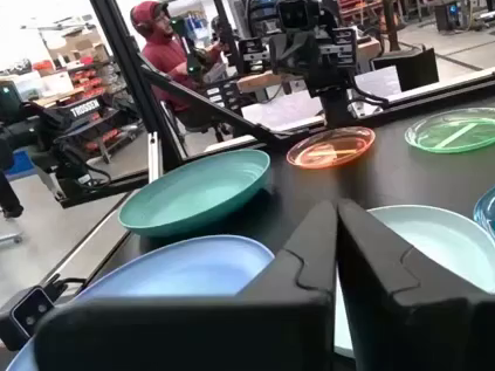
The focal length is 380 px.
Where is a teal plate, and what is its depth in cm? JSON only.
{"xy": [207, 189], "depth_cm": 66.5}
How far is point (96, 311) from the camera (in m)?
0.035
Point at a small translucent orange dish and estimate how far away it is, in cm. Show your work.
Location: (329, 149)
Endpoints: (286, 157), (374, 139)
Apparent span = √((374 - 286)² + (157 - 139)²) = 90 px
Physical span ≈ 15.5 cm
Depth = focal length · physical span / apparent span = 380 · 15.5 / 90 = 65.4 cm
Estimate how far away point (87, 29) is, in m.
4.495
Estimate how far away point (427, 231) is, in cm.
38.4
